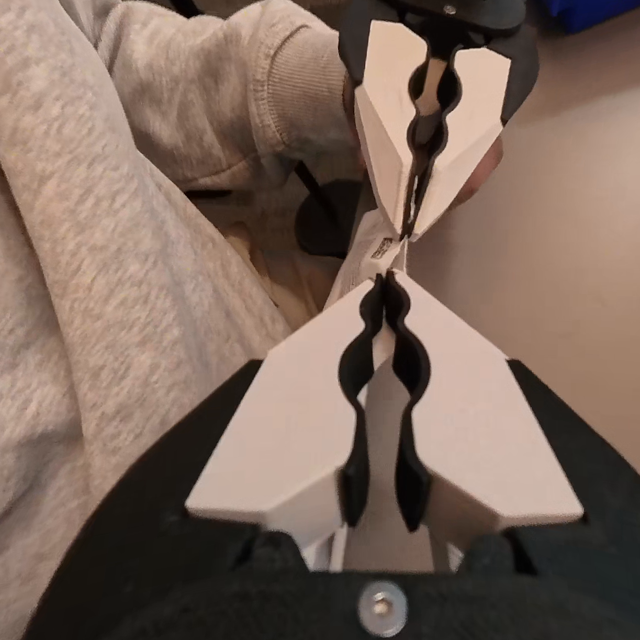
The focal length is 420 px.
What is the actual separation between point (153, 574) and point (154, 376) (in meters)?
0.14

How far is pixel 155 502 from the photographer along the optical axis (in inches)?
2.77

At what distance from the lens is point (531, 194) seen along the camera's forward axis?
0.27 metres

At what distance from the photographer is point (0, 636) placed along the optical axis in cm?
21.0

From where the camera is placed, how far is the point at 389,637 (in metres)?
0.05

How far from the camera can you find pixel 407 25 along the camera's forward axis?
181mm

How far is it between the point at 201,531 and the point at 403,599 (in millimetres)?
31

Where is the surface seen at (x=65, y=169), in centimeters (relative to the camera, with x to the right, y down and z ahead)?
(-9.6, -5.9, 18.0)

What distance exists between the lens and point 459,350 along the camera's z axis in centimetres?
9.4

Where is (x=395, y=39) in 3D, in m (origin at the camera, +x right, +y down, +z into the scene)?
(0.033, -0.118, 0.173)

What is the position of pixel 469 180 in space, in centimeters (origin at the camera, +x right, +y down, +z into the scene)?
(7.4, -6.8, 19.5)

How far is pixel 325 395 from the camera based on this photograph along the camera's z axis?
3.40 inches

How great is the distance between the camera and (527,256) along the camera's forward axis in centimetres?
25.5

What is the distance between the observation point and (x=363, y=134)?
0.16 m

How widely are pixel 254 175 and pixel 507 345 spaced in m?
0.25
